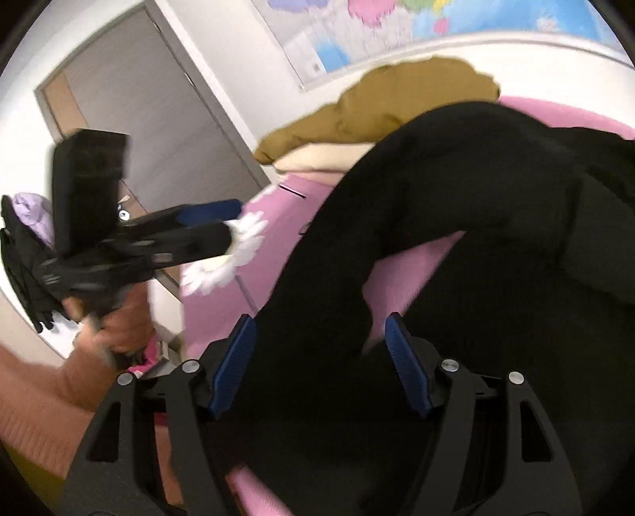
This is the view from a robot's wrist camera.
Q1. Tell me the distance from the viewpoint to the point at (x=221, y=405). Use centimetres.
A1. Estimated at 6.6 centimetres.

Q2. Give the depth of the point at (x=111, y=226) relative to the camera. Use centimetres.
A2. It's roughly 14.0 centimetres from the lens.

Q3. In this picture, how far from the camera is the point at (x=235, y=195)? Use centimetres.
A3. About 137.0 centimetres.

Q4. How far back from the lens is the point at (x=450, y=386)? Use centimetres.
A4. 6.2 centimetres.

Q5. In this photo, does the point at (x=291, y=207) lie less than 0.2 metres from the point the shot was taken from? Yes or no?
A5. no

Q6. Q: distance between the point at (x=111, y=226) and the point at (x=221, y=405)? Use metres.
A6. approx 0.169 metres

